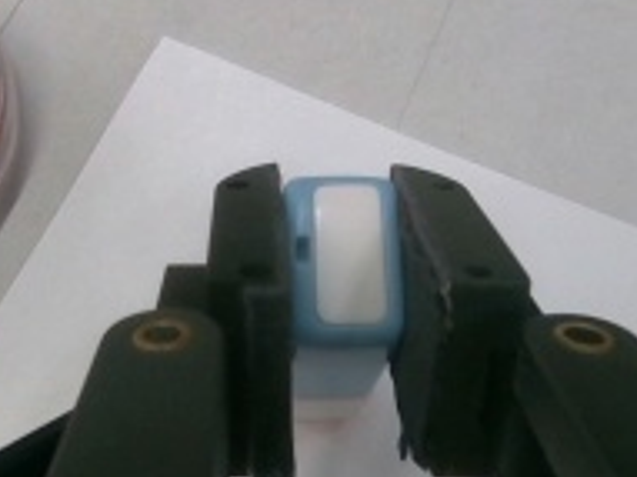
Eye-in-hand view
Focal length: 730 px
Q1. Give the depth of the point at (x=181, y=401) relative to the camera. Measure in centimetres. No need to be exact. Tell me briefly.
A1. The point at (x=181, y=401) sits 7 cm from the camera.

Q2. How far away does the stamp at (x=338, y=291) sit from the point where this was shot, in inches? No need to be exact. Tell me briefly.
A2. From the lens, the stamp at (x=338, y=291) is about 4 in away.

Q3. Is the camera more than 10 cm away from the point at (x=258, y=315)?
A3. No.

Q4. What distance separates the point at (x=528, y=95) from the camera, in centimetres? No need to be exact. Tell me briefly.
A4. Seen from the camera, the point at (x=528, y=95) lies at a depth of 16 cm.

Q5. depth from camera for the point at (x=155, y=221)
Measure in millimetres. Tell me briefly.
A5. Relative to the camera, the point at (x=155, y=221) sits at a depth of 146 mm.

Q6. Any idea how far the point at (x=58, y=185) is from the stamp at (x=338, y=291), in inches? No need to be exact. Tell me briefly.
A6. The distance separating the point at (x=58, y=185) and the stamp at (x=338, y=291) is roughly 3 in.

